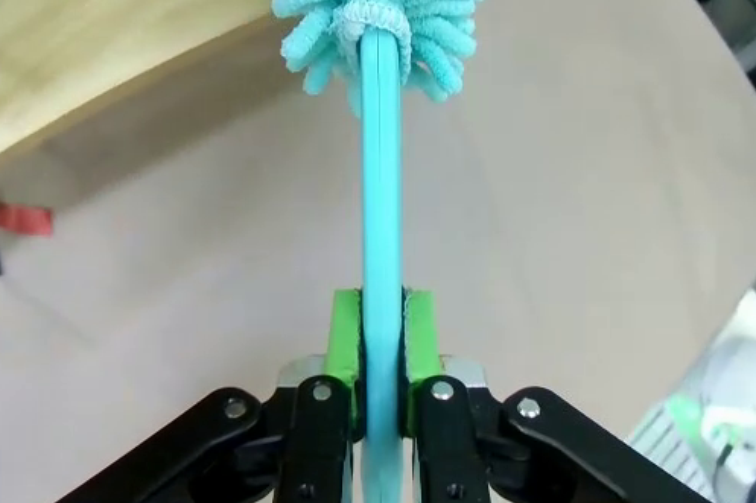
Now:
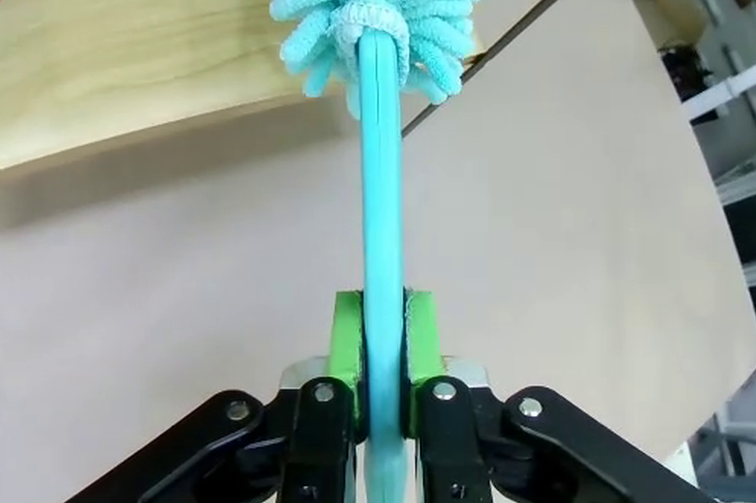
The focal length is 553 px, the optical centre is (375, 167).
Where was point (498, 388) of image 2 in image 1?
[574, 246]
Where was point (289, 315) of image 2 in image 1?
hidden
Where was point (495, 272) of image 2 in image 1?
[545, 141]
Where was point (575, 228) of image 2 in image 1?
[606, 91]
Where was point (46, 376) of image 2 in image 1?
[154, 325]
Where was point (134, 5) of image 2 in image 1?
out of view
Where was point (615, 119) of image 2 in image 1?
out of view
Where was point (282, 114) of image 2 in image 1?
hidden
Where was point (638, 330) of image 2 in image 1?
[686, 176]
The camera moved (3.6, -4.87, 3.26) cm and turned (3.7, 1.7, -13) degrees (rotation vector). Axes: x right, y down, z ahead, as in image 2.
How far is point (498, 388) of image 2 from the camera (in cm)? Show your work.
Match in image 1: (574, 246)
Lens distortion: too large to triangulate
Estimated depth ≈ 42.6 cm
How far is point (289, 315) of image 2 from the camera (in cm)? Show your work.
Match in image 1: hidden, so can't triangulate
Estimated depth ≈ 38.7 cm
